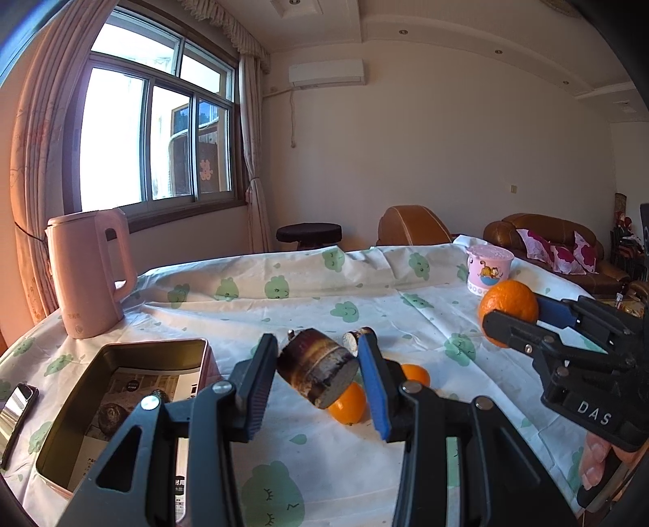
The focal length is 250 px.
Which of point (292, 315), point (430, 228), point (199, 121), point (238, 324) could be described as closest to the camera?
point (238, 324)

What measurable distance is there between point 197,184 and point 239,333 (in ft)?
5.761

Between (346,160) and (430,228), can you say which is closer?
(430,228)

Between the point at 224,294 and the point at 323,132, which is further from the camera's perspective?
the point at 323,132

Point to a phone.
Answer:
(16, 418)

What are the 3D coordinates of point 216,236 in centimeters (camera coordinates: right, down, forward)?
(-81.6, -33.2, 188.2)

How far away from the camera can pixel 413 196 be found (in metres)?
2.339

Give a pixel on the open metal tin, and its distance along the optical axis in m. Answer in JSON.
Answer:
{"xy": [122, 389], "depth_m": 0.199}

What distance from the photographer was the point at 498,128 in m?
1.837

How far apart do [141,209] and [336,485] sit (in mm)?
1557

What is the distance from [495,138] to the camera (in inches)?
74.41

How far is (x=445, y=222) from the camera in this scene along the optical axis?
2.351m

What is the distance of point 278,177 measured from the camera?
8.222 ft

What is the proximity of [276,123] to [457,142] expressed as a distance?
196.0 centimetres

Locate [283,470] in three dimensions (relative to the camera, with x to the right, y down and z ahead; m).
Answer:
(-0.026, 0.145, 0.144)

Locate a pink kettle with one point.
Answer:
[87,272]

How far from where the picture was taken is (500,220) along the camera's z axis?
2.189m

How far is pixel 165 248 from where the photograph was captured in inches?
51.73

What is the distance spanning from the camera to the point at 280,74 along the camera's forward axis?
2081mm

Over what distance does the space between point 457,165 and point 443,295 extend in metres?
2.429
